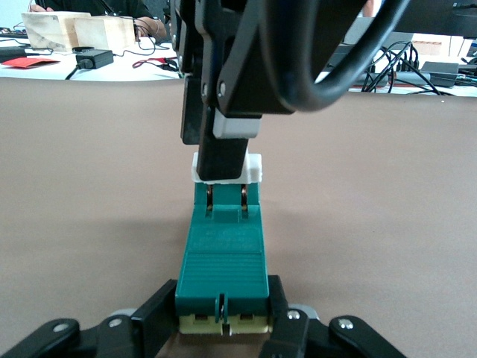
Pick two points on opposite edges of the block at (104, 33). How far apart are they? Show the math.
Real size ≈ 18.8 cm
Edge pixels: (77, 33), (134, 33)
Size in pixels = 134 - 77 = 57 px
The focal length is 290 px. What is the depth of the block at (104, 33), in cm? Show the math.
Distance = focal length * real size / size in pixels = 290 * 18.8 / 57 = 95.6 cm
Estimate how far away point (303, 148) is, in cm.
33.2
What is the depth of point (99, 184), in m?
0.25
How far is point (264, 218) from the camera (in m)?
0.22
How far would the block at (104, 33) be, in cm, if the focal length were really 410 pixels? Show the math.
Distance = focal length * real size / size in pixels = 410 * 18.8 / 57 = 135.2 cm
